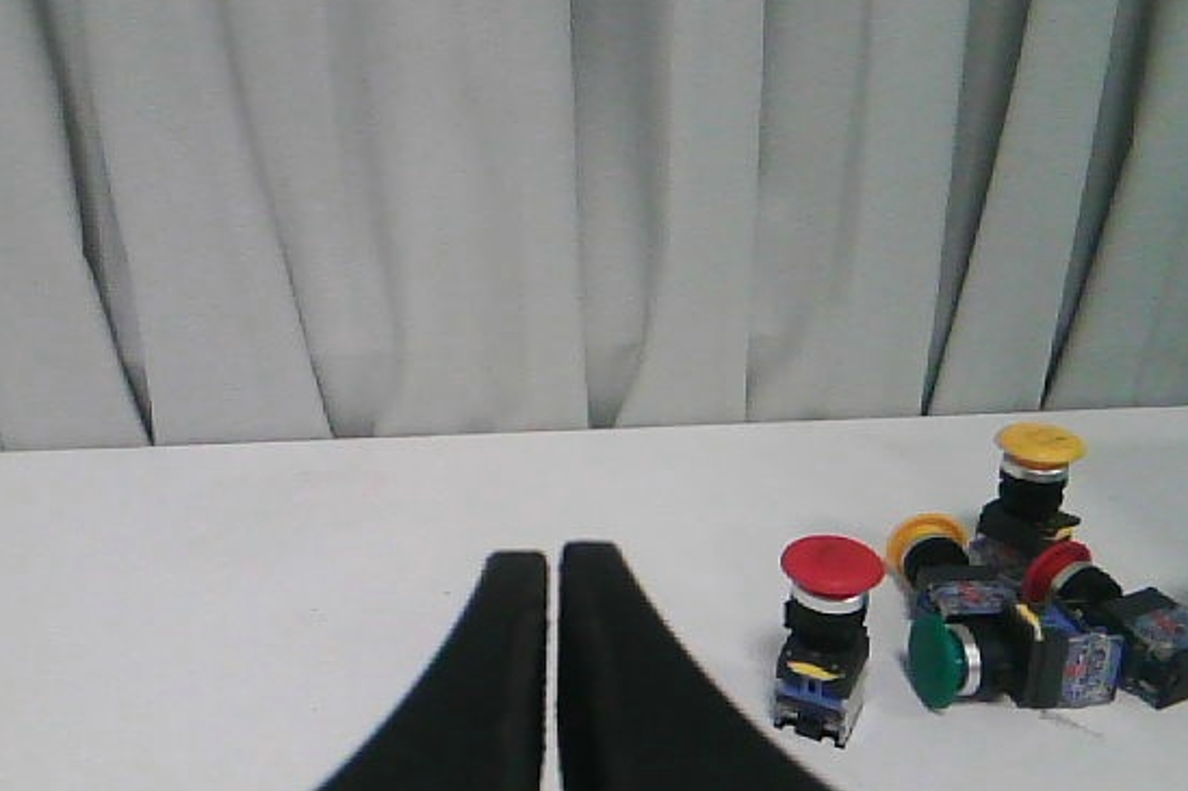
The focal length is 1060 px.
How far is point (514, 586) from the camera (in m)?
0.114
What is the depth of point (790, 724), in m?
0.457
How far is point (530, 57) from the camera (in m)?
0.592
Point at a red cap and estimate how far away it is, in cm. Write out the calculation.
Location: (833, 566)
Edges: (781, 567), (883, 567)
Apparent size = 883 - 781 = 102 px
Real size ≈ 4.1 cm
Depth = focal length · real size / apparent size = 1060 · 4.1 / 102 = 42.6 cm
